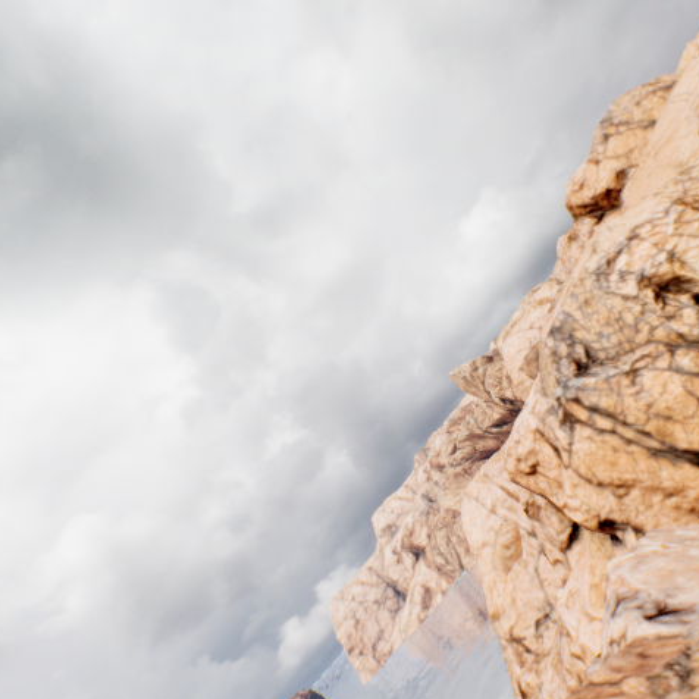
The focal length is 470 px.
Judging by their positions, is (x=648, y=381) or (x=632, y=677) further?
(x=648, y=381)

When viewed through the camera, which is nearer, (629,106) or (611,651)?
(611,651)

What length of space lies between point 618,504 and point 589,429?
4.79 m

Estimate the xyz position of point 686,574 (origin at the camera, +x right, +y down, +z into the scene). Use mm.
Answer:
(9511, 6293, 12184)

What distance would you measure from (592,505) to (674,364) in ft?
34.1

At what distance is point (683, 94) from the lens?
31392mm

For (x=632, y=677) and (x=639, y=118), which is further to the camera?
(x=639, y=118)

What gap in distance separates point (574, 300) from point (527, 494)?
59.1ft

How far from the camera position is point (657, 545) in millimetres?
14633

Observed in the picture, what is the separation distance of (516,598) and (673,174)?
4391 centimetres

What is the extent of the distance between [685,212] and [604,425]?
12579mm

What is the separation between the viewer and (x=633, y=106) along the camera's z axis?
43.3 metres

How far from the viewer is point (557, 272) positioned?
54.8 metres

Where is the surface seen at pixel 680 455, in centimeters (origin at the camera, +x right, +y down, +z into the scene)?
(1774, 565, 2319)

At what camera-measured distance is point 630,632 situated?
11.6 meters

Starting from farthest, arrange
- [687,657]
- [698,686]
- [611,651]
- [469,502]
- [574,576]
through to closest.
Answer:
[469,502] → [574,576] → [611,651] → [687,657] → [698,686]

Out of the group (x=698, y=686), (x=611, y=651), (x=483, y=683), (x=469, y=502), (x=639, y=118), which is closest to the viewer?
(x=698, y=686)

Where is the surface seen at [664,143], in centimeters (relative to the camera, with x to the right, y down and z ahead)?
(2362, -1526, 3271)

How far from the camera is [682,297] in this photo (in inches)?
905

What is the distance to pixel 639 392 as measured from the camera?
23.8 metres

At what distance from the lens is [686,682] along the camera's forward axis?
28.5 feet

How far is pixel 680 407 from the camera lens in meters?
22.5

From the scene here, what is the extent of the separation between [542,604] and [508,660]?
6842 mm
